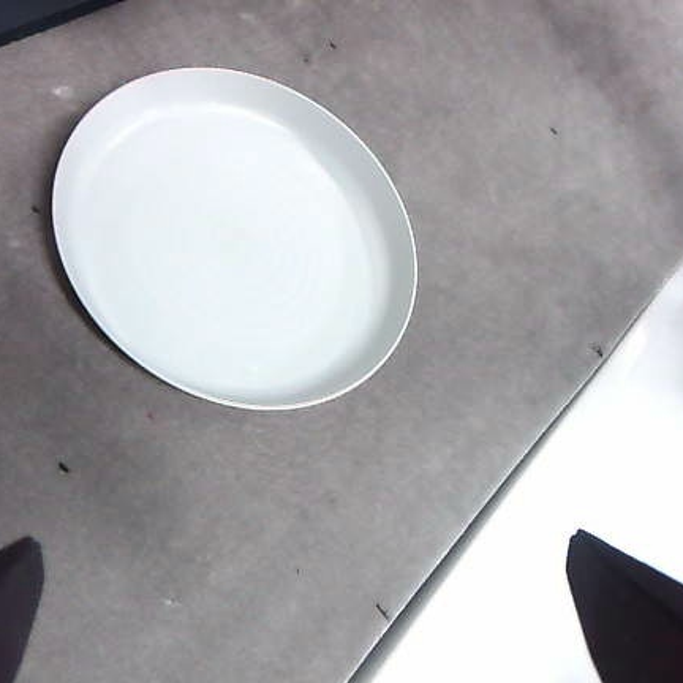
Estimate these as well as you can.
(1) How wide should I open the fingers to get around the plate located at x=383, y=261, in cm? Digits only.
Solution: 18.9
